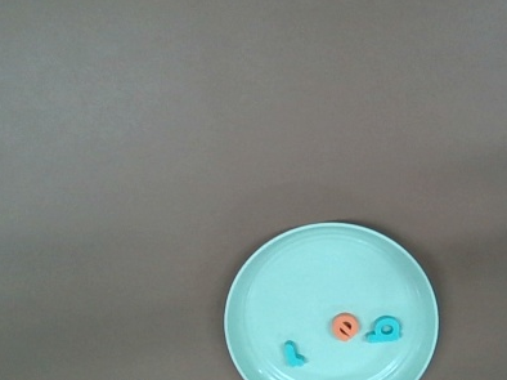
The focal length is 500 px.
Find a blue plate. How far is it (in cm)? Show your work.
Location: (317, 272)
Edge pixels: (225, 322), (438, 322)
Size in pixels = 438 - 225 = 213 px
Physical size: about 19.8 cm
Depth = focal length * physical size / size in pixels = 500 * 19.8 / 213 = 46.5 cm
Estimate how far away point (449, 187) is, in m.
0.45
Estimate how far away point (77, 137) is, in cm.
45.0
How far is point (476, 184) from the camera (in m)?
0.45
